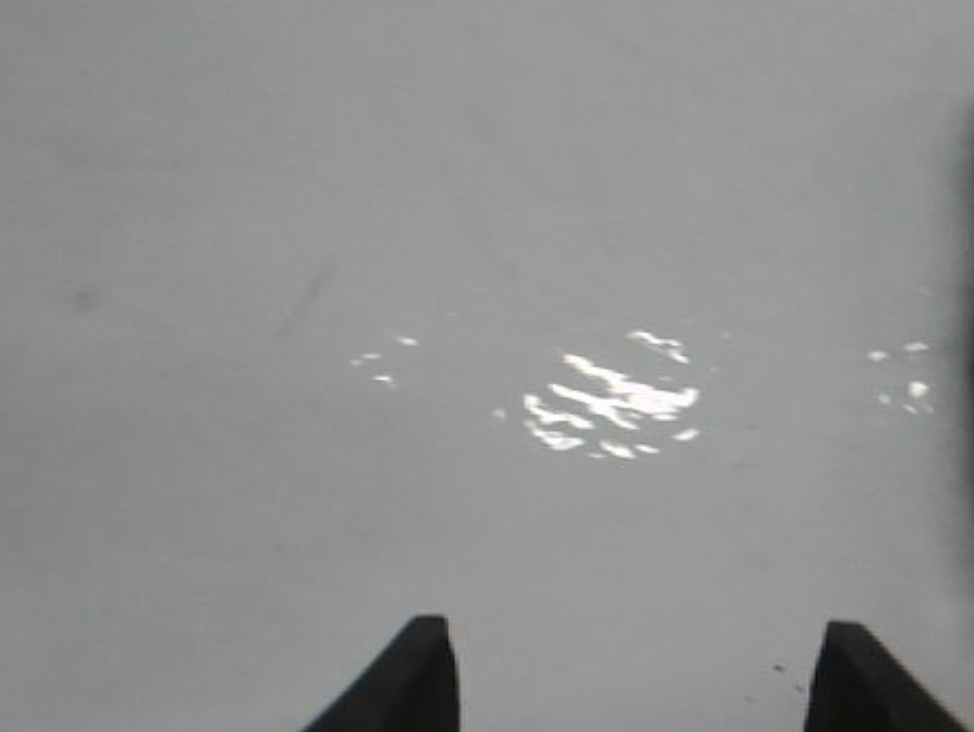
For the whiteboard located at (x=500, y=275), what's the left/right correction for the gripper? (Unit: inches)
Roughly 1.0 in left.
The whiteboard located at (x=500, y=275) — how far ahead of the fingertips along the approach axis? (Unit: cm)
About 10.4 cm along the axis.
